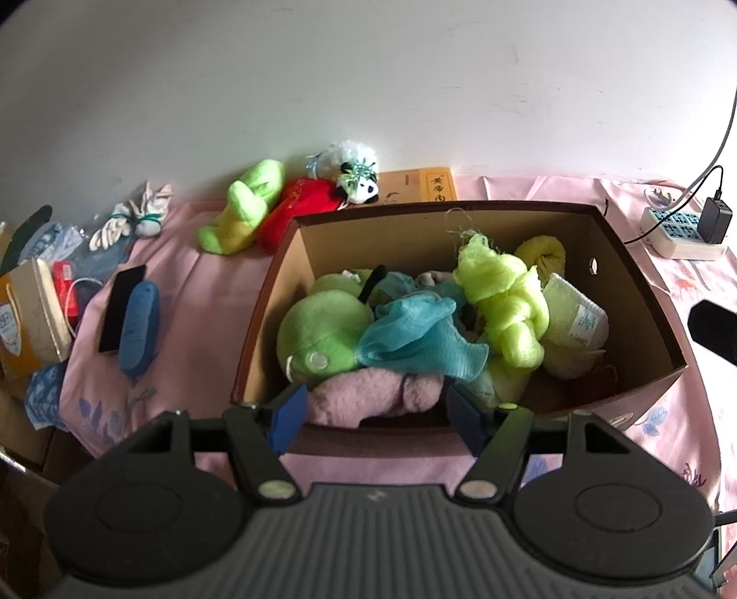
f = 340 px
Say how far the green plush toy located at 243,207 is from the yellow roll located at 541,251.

381 millimetres

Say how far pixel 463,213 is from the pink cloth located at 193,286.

379 millimetres

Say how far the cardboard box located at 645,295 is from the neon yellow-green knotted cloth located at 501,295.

131 millimetres

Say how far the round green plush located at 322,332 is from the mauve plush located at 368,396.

54 millimetres

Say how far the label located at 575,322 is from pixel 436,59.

429 millimetres

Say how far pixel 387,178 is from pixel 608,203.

384 millimetres

